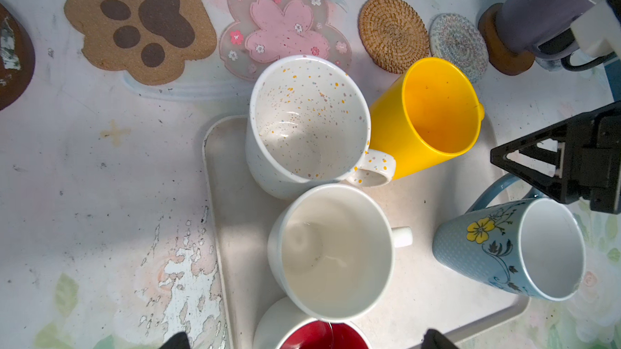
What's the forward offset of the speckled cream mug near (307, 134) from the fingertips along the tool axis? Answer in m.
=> Approx. 0.19 m
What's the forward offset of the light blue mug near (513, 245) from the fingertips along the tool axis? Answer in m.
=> Approx. 0.09 m
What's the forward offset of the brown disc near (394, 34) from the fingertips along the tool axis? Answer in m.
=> Approx. 0.31 m
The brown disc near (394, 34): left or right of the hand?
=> Right
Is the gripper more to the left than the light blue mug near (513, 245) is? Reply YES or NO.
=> YES
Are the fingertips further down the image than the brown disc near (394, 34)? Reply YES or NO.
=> YES
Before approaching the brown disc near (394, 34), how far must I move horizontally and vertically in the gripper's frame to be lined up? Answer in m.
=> 0.12 m right / 0.13 m up
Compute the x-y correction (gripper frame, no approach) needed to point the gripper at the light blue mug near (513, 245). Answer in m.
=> 0.17 m right / 0.03 m down
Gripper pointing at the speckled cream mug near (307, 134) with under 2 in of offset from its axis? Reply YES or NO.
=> YES
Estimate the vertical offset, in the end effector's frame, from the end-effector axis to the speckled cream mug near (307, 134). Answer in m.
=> 0.03 m up
